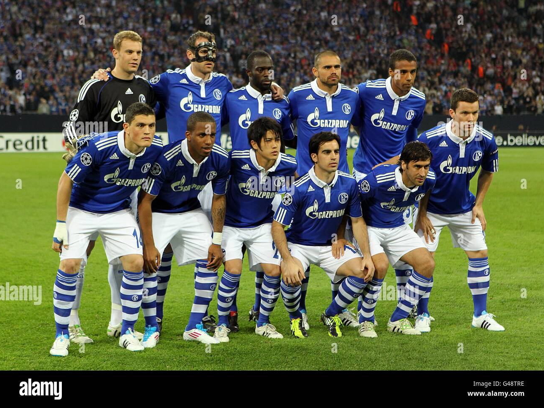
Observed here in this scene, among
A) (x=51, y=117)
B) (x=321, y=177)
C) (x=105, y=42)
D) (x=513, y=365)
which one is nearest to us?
(x=513, y=365)

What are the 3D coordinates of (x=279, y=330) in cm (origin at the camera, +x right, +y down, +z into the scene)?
(7, 115, 577)

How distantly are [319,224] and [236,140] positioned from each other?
122 cm

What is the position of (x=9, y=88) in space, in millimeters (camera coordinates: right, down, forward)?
(-10823, -4771, 26043)

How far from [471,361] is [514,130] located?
23.9 metres

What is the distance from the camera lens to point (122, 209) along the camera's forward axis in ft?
17.5

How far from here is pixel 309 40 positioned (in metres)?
32.4

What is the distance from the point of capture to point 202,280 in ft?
17.6

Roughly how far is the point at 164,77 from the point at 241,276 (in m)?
2.87

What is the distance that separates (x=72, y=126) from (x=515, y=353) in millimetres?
4115

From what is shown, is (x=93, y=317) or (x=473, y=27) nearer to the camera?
(x=93, y=317)

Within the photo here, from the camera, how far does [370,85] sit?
247 inches

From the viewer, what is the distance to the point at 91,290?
717 cm

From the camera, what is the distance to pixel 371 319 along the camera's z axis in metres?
5.68

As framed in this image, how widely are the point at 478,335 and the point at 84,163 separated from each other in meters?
3.60

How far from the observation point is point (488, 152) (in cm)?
594

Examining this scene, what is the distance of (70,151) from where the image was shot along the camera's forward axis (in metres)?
5.42

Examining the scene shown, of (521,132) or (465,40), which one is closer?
(521,132)

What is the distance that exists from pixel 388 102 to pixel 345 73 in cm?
2535

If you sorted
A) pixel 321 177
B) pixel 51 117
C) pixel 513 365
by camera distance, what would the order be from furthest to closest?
pixel 51 117 → pixel 321 177 → pixel 513 365

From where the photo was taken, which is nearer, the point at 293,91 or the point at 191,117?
the point at 191,117

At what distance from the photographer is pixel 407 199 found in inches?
223
